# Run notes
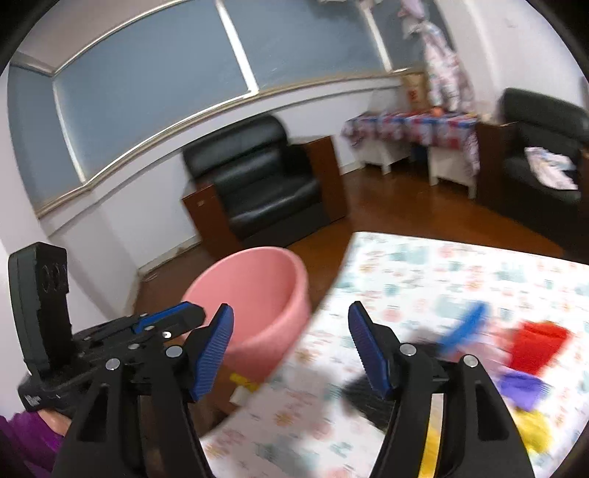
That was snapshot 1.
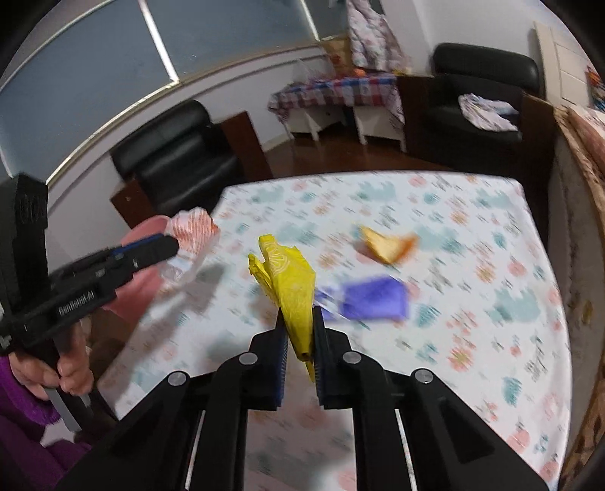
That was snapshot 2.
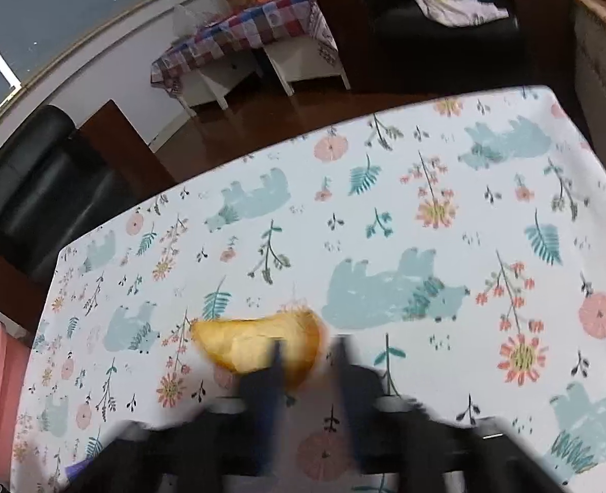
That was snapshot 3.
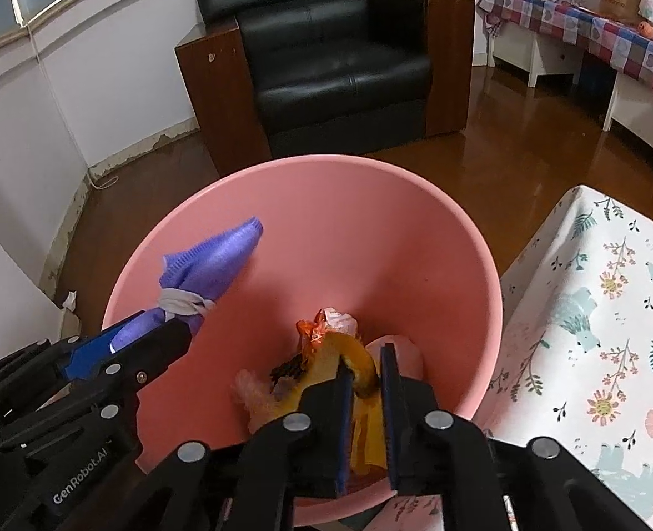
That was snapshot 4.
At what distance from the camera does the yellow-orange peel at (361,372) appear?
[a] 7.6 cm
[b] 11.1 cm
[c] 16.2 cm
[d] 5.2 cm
b
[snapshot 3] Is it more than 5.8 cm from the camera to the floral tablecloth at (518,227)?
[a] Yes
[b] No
a
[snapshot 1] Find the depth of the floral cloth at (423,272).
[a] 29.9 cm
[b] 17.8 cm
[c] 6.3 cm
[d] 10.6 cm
a
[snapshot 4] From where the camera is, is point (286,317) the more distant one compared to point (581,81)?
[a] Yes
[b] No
b
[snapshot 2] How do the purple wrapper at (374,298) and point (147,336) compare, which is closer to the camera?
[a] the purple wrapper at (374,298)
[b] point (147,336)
a
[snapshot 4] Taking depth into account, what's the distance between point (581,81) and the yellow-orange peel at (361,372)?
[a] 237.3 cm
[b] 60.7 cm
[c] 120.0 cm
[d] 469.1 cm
a
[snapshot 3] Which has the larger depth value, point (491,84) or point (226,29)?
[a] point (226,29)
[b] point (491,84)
a
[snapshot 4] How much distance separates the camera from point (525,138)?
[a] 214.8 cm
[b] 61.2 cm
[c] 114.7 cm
c
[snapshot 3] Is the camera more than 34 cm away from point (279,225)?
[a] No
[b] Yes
a
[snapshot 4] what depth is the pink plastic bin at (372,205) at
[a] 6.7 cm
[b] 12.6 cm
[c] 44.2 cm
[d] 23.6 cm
d
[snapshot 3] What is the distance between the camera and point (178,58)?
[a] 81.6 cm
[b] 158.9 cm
b
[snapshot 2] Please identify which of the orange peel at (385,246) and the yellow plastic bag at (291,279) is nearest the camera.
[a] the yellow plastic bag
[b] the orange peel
a
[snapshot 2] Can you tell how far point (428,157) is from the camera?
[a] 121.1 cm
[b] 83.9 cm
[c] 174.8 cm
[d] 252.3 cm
a
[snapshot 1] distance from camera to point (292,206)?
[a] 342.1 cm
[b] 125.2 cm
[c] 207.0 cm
b
